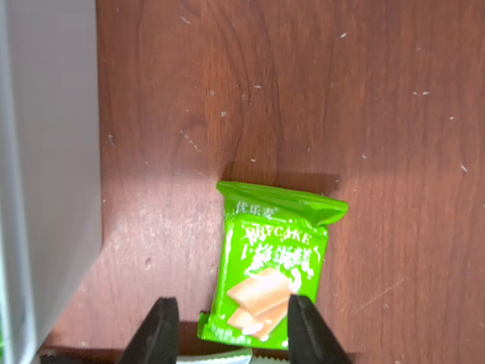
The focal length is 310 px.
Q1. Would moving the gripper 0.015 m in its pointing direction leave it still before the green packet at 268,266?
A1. yes

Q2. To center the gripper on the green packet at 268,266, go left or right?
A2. Hmm, right.

